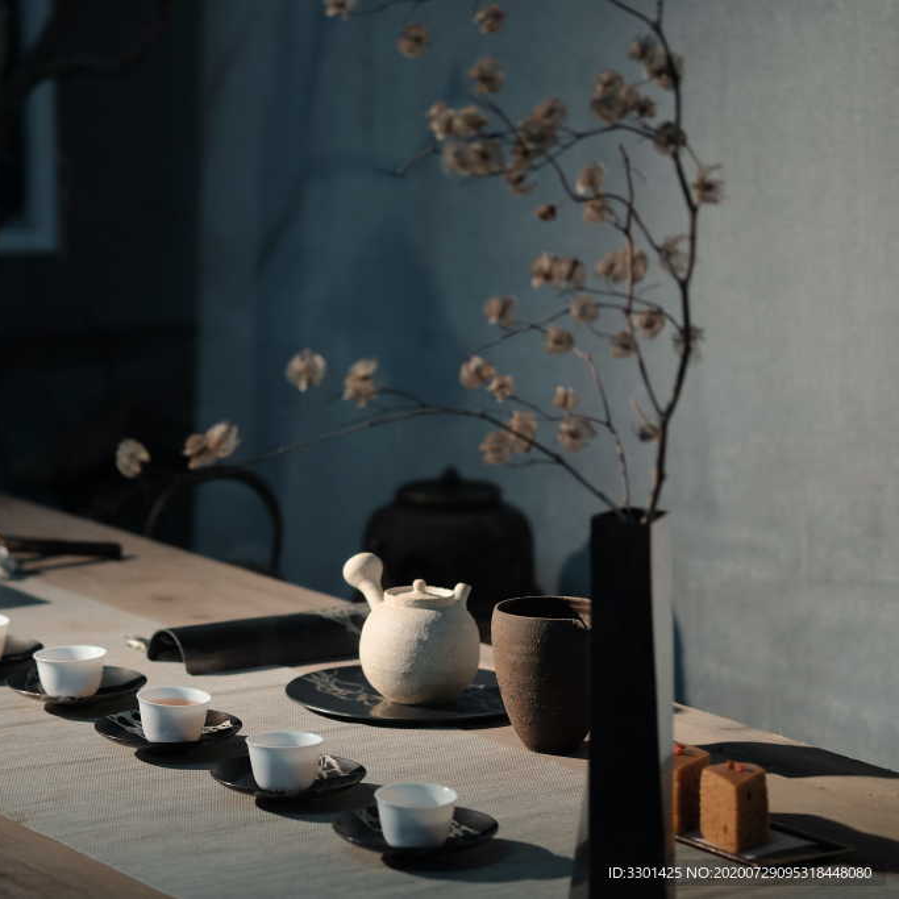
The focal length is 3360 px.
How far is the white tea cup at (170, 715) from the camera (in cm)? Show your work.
Edge pixels: (137, 705), (210, 705)
Physical span ~ 5.9 cm
Apparent span = 210 - 137 = 73 px
Depth = focal length * physical span / apparent span = 3360 * 5.9 / 73 = 271.6 cm
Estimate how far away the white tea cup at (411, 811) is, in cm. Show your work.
Edge pixels: (375, 805), (457, 805)
Physical span ~ 5.9 cm
Apparent span = 457 - 375 = 82 px
Depth = focal length * physical span / apparent span = 3360 * 5.9 / 82 = 241.8 cm
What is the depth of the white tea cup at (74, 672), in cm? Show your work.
Edge pixels: (32, 658), (105, 658)
Physical span ~ 6.2 cm
Apparent span = 105 - 32 = 73 px
Depth = focal length * physical span / apparent span = 3360 * 6.2 / 73 = 285.4 cm
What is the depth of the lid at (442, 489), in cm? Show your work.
Edge pixels: (395, 492), (502, 492)
Physical span ~ 11.7 cm
Apparent span = 502 - 395 = 107 px
Depth = focal length * physical span / apparent span = 3360 * 11.7 / 107 = 367.4 cm
